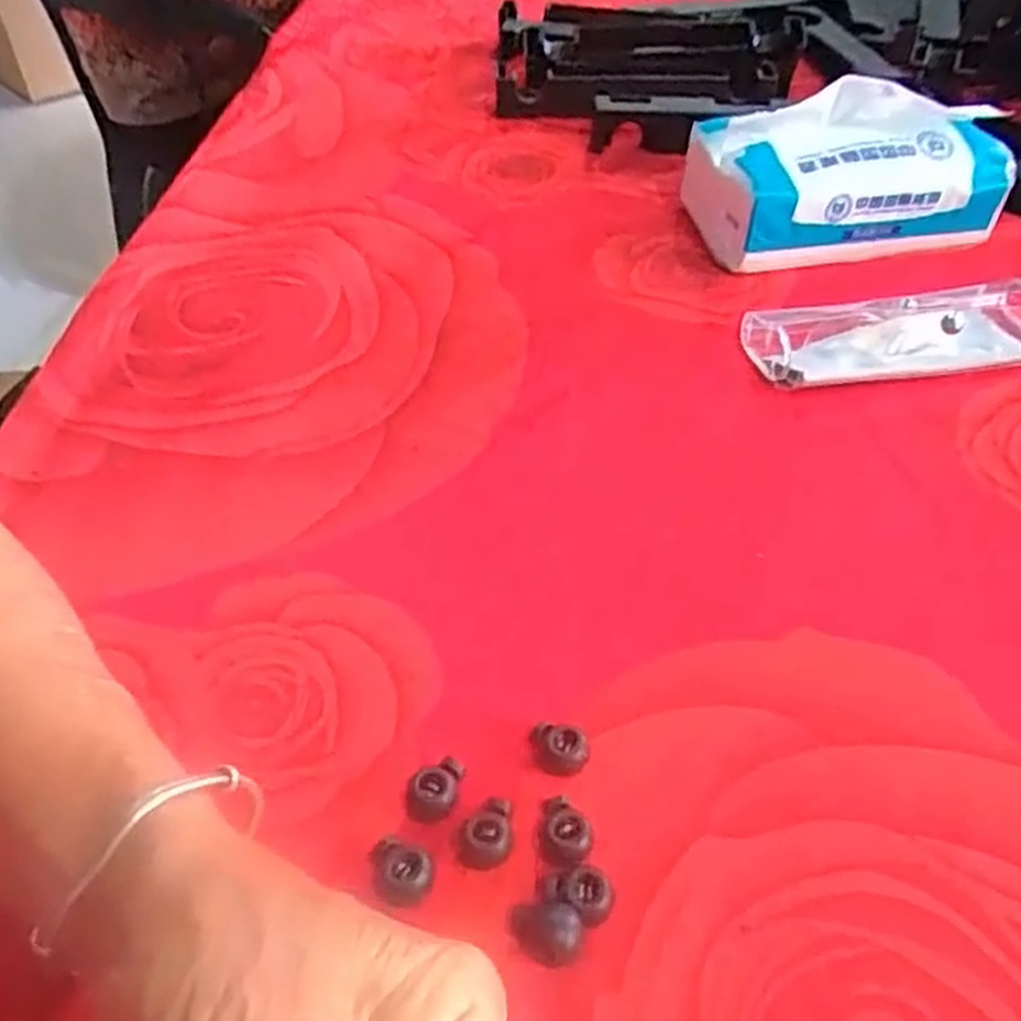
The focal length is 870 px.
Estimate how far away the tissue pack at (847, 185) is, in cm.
49.0
